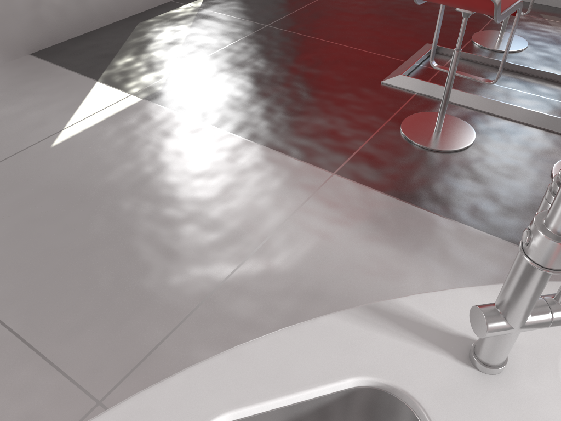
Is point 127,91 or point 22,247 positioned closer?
point 22,247

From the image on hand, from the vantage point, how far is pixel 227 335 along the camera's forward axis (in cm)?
175

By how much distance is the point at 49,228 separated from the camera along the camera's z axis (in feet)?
7.13

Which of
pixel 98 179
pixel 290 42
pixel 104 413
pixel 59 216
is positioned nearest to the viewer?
pixel 104 413

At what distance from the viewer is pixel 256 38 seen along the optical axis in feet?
12.7

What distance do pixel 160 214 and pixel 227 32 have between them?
2.24 m

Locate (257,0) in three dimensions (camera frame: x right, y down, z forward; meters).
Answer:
(-0.21, -1.97, 4.56)

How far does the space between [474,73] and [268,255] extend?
2.25 m

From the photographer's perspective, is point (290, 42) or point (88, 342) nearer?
point (88, 342)

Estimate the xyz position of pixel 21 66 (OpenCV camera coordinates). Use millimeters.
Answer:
(-1839, -1022, 3452)

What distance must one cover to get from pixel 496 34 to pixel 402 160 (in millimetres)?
2060

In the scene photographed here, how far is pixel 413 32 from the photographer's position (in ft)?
13.0

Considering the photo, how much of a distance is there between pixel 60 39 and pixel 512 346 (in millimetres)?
4018

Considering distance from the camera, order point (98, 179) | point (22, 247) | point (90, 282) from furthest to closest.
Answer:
point (98, 179) > point (22, 247) > point (90, 282)

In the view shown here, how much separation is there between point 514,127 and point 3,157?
2.87 m

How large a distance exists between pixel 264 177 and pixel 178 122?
753 mm

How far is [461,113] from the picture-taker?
9.71 feet

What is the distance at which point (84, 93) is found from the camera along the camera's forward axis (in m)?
3.15

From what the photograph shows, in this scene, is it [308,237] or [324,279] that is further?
[308,237]

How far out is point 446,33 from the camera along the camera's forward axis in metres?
3.95

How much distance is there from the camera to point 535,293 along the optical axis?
559 mm

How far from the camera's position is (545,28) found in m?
4.03

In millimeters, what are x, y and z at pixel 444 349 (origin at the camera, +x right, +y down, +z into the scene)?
(234, 199, 695)
